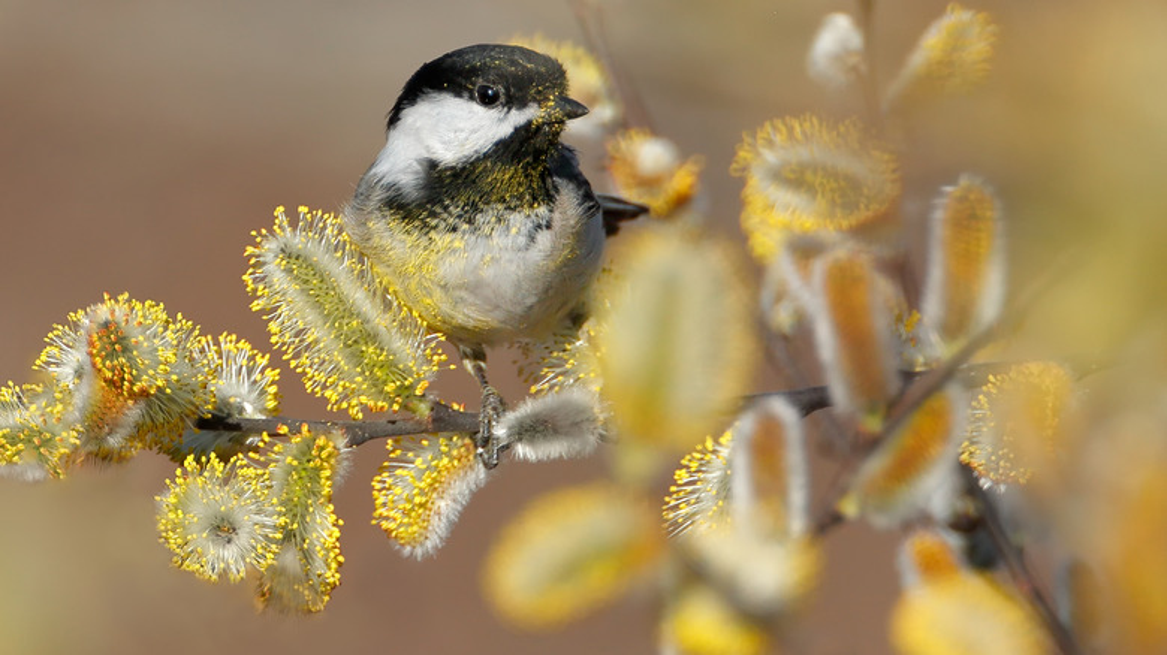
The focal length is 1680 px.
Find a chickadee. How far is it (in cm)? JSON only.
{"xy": [485, 207], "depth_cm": 31.3}
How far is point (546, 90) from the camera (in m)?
0.31
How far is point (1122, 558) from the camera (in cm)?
15.8
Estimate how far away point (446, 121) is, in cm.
31.8
